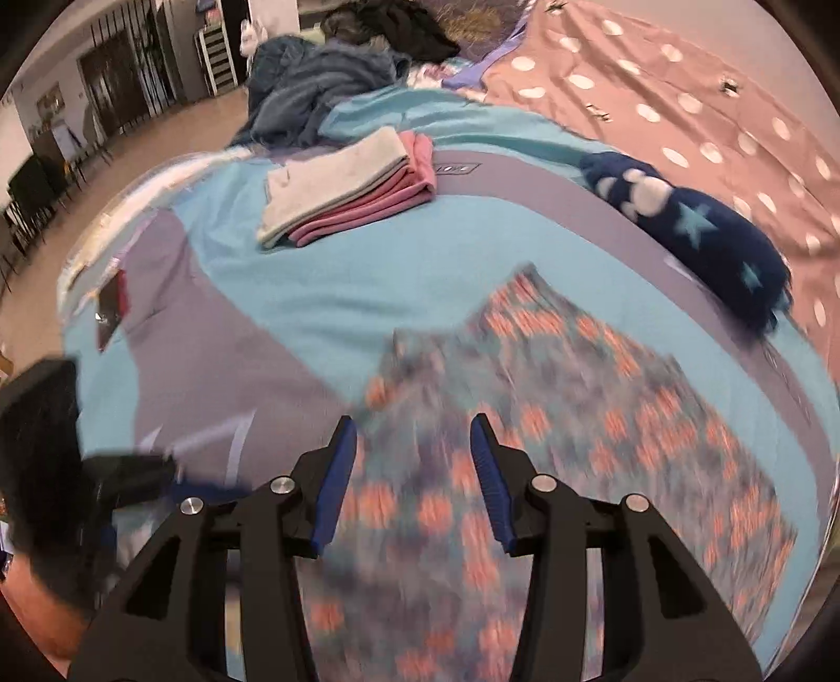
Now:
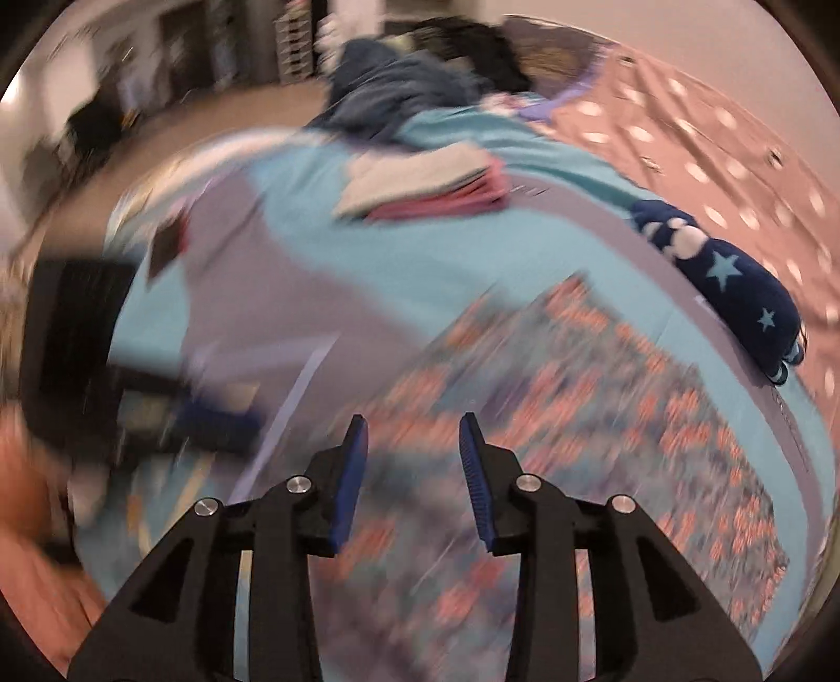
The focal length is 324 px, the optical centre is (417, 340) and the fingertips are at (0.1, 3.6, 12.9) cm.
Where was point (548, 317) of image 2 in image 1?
[488, 332]
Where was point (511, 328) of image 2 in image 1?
[444, 357]
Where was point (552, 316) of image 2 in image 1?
[493, 330]
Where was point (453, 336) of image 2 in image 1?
[375, 386]
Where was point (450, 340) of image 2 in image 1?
[371, 392]
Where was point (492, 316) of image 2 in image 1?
[419, 349]
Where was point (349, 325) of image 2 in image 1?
[274, 383]
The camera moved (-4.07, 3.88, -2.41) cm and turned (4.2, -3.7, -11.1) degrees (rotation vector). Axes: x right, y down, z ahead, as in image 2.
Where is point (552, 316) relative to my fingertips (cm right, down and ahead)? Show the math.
Match in image 1: (493, 330)
Lens distortion: small
Without the rotation = (493, 330) rotated by (-4.2, 3.7, 11.1) degrees = (514, 371)
Parallax in y = 371 − 316 = 55 px
Pixels from centre = 371 − 340 = 31 px
Depth = (focal length × move down − pixels from centre × move ahead) ÷ parallax = (324 × 3.88 − 31 × (-2.41)) ÷ 55 = (1257.12 − (-74.71)) ÷ 55 = 1331.83 ÷ 55 = 24.2 cm
Right of the camera ≈ 10.8 cm
Down from the camera ≈ -1.9 cm
From the fingertips = (right, down, depth) − fingertips = (10.8, -1.9, 24.2) − (0.1, 3.6, 12.9) = (10.7, -5.5, 11.3) cm
If I closed now, would that point be between the fingertips? no
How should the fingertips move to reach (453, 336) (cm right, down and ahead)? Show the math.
Match in image 1: (375, 386)
Lens distortion: small
Without the rotation = (375, 386) rotated by (-4.2, 3.7, 11.1) degrees = (385, 403)
Parallax in x = 385 − 453 = -68 px
Pixels from centre = 385 − 417 = -32 px
Depth = (focal length × move right − pixels from centre × move ahead) ÷ parallax = (324 × (-4.07) − (-32) × (-2.41)) ÷ (-68) = (-1318.68 − 77.12) ÷ (-68) = -1395.8 ÷ (-68) = 20.5 cm
Right of the camera = (x − centre x) × depth ÷ focal length = (453 − 417) × 20.5 ÷ 324 = 2.3 cm
Down from the camera = (y − centre y) × depth ÷ focal length = (336 − 340) × 20.5 ÷ 324 = -0.3 cm
From the fingertips = (right, down, depth) − fingertips = (2.3, -0.3, 20.5) − (0.1, 3.6, 12.9) = (2.2, -3.9, 7.6) cm
If I closed now, would that point be between the fingertips? no
